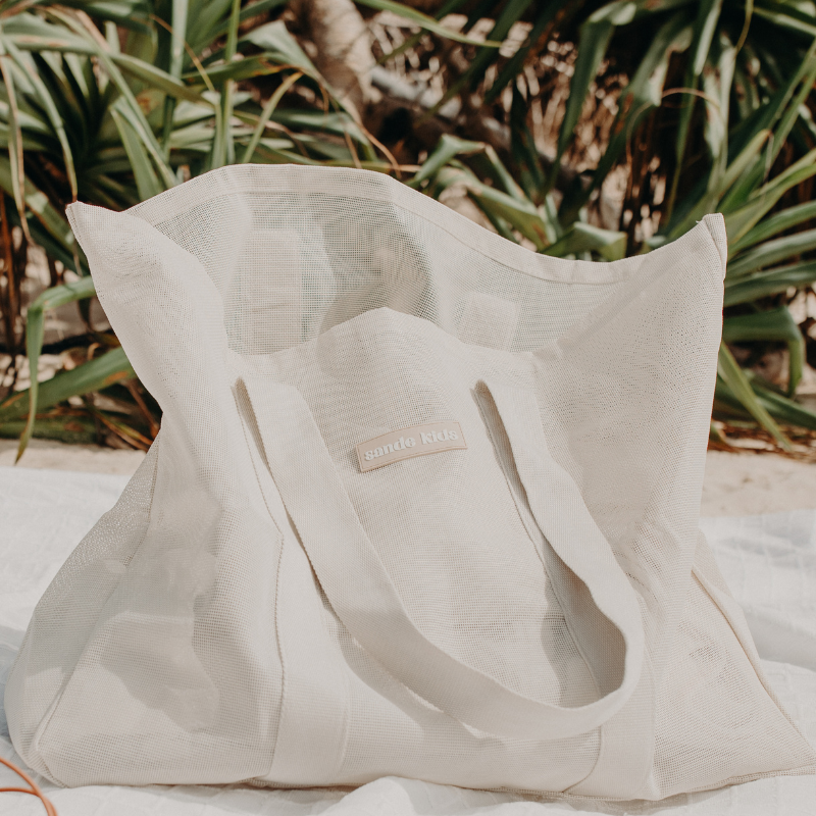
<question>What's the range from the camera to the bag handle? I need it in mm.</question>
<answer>809</answer>
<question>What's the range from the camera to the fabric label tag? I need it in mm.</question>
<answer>883</answer>
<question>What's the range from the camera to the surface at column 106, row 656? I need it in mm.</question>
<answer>819</answer>
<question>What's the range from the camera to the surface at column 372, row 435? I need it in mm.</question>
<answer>893</answer>
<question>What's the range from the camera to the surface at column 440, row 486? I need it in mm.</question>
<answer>870</answer>
